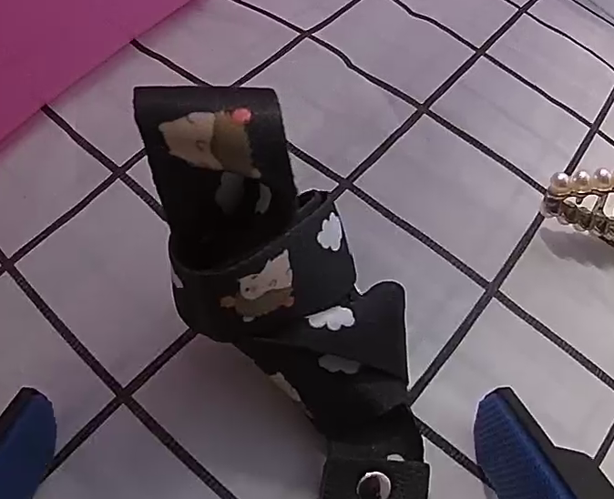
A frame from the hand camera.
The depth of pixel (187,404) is 12 cm.
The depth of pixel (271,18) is 18 cm.
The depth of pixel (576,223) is 14 cm.
